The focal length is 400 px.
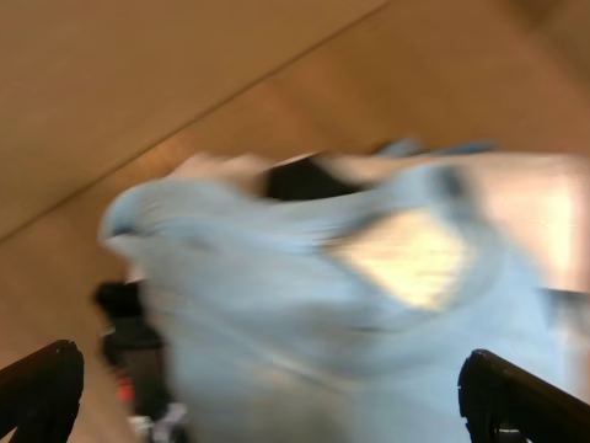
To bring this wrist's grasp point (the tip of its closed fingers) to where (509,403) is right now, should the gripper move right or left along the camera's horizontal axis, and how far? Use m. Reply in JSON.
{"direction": "right", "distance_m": 0.047}

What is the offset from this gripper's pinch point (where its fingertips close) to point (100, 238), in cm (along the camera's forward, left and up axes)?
(20.0, 14.2, 2.1)

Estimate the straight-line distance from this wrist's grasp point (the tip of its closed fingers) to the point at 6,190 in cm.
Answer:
26.5

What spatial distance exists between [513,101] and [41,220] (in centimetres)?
44.7

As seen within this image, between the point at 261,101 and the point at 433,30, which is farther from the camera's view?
the point at 433,30

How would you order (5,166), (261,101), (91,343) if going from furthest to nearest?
(261,101), (91,343), (5,166)

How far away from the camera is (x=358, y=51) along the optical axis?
1.285 feet

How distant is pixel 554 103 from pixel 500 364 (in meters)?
0.44

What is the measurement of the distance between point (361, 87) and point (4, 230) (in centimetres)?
32.2

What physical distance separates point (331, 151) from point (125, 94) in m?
0.17

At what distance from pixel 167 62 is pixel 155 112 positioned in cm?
4.3

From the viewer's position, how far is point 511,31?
17.35 inches

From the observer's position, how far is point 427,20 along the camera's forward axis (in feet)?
1.38

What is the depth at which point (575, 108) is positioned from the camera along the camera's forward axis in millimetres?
429

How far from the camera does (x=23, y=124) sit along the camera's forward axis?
0.24 metres

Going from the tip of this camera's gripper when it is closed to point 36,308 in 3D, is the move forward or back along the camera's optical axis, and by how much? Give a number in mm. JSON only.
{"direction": "forward", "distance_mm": 178}

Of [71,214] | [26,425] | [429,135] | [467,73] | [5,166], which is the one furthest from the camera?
[467,73]

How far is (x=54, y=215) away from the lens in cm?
29.2

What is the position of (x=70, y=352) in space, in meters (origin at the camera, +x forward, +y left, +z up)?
(0.088, 0.051, -0.030)

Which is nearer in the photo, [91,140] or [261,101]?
[91,140]

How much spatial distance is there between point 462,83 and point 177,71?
281 millimetres

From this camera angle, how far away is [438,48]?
0.41 meters

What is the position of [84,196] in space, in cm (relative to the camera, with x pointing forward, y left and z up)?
(30.1, 16.4, 2.0)

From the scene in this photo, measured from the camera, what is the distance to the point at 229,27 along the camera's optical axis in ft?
0.95

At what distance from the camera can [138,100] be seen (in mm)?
285

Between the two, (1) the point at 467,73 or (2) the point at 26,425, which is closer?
(2) the point at 26,425

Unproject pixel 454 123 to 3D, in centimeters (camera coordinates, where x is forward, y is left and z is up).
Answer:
(39.1, -15.2, 9.4)
